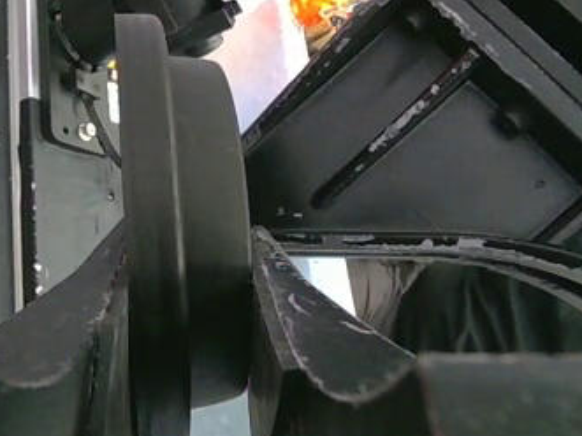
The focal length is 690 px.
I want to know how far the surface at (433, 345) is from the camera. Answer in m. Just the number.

1.150

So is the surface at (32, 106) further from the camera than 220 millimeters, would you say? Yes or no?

yes

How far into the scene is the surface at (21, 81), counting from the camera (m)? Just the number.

0.477

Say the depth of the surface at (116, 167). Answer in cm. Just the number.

54.4

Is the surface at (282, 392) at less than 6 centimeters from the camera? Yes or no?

no

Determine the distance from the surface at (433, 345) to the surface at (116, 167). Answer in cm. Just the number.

74.6

